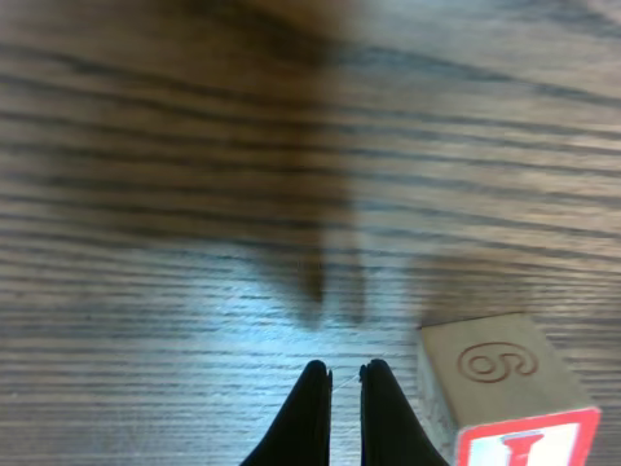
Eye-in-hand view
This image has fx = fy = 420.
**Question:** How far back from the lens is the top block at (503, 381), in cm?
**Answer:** Roughly 8.8 cm from the viewpoint.

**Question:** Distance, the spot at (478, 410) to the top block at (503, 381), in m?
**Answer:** Estimated: 0.010 m.

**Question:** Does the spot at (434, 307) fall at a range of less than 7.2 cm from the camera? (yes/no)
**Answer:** no

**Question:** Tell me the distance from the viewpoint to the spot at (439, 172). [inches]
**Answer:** The depth is 3.4 in.

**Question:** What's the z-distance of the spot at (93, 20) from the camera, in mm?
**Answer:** 73 mm.

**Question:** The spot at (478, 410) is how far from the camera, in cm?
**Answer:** The depth is 8.3 cm.

